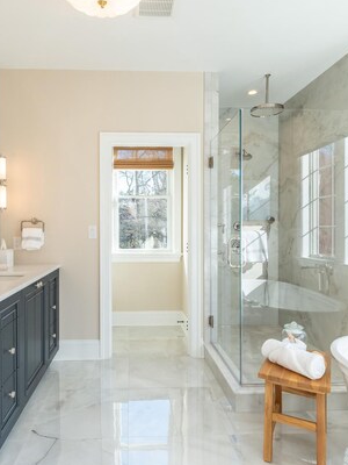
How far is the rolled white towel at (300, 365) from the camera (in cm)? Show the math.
Endpoints: (271, 350), (325, 373)
Real span ≈ 31.7 cm
Apparent span = √((325 - 271)² + (373 - 350)²) = 59 px
Focal length ≈ 350 px
Distance from the camera = focal length × real span / apparent span = 350 × 31.7 / 59 = 188.1 cm
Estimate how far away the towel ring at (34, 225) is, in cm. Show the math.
Endpoints: (19, 224), (45, 224)
Real span ≈ 23.7 cm
Apparent span = 45 - 19 = 26 px
Distance from the camera = focal length × real span / apparent span = 350 × 23.7 / 26 = 319.0 cm
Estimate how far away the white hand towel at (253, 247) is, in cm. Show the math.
Endpoints: (253, 227), (253, 263)
Real span ≈ 31.0 cm
Apparent span = 263 - 227 = 36 px
Distance from the camera = focal length × real span / apparent span = 350 × 31.0 / 36 = 301.4 cm
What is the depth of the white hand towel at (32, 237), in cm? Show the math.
Endpoints: (21, 239), (44, 239)
Real span ≈ 20.9 cm
Apparent span = 44 - 21 = 23 px
Distance from the camera = focal length × real span / apparent span = 350 × 20.9 / 23 = 318.0 cm
